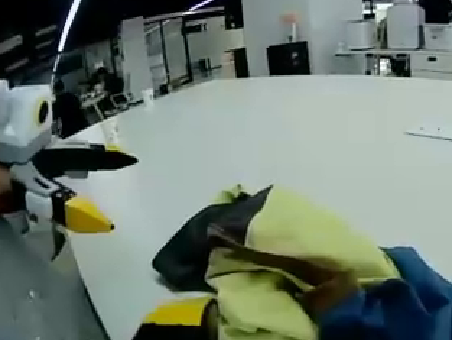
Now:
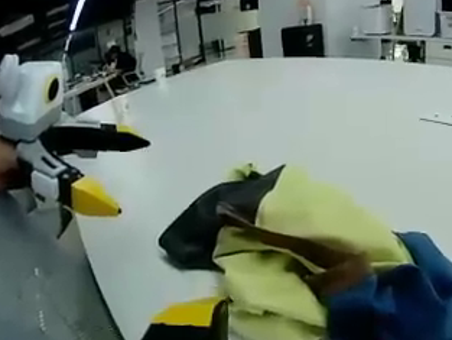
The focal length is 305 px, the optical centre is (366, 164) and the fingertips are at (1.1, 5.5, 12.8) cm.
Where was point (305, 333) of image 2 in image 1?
out of view
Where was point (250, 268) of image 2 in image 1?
[242, 287]
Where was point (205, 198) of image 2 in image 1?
[196, 220]
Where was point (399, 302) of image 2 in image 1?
[387, 316]
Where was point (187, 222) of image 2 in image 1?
[179, 244]
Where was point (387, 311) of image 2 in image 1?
[376, 325]
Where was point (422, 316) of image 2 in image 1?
[410, 328]
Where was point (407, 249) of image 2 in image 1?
[394, 264]
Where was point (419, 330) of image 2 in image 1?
out of view
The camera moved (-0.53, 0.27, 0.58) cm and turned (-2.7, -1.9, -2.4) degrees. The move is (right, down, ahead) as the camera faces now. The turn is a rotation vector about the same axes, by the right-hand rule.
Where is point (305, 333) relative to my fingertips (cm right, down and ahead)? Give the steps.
Same point in image 1: out of view, so can't triangulate
Depth by eye ≈ 18.7 cm
Right of the camera ≈ -4.3 cm
Down from the camera ≈ 11.8 cm
Offset = (right, down, depth) - fingertips = (-4.3, 11.8, 18.7) - (1.1, 5.5, 12.8) = (-5.4, 6.3, 5.9) cm
Between the fingers? no
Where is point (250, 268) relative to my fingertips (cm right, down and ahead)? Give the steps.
Same point in image 1: (242, 287)
Lens distortion: too large to triangulate
Depth by eye ≈ 21.6 cm
Right of the camera ≈ -9.1 cm
Down from the camera ≈ 8.1 cm
Offset = (right, down, depth) - fingertips = (-9.1, 8.1, 21.6) - (1.1, 5.5, 12.8) = (-10.2, 2.6, 8.8) cm
Between the fingers? no
